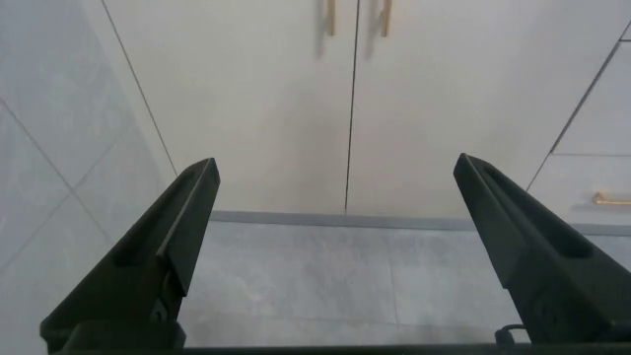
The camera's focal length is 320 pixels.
From the lens, the double cabinet doors at pixel column 351, row 108 are about 583 mm away.
The distance between the lens and point column 543, row 71 is 521 mm.
Judging by eye, point column 316, row 28 is 482 mm from the camera.
